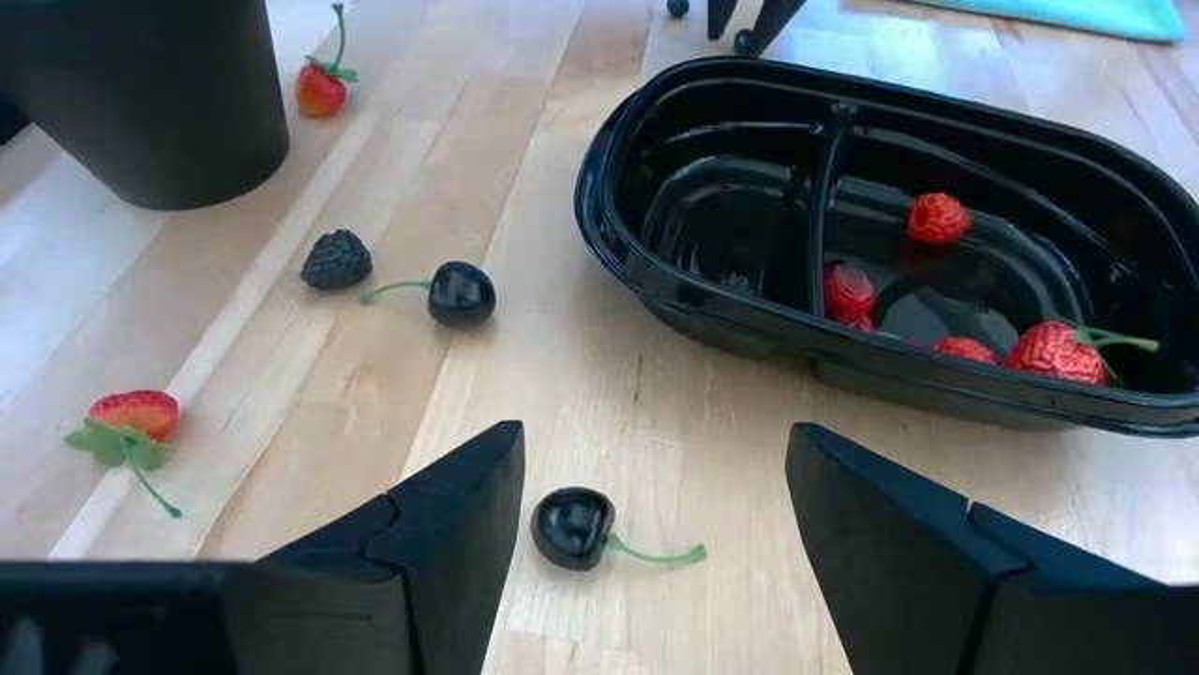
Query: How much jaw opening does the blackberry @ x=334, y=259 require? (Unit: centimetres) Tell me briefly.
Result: For the blackberry @ x=334, y=259, the width is 2.6 centimetres.
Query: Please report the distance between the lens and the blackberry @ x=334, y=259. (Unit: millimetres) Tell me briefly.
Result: The distance from the camera to the blackberry @ x=334, y=259 is 238 millimetres.
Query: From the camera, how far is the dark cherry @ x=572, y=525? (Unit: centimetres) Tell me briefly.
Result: The range from the camera to the dark cherry @ x=572, y=525 is 18.0 centimetres.
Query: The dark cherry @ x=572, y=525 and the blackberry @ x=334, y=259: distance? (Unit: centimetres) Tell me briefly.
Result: The real-world distance between the dark cherry @ x=572, y=525 and the blackberry @ x=334, y=259 is approximately 14.3 centimetres.
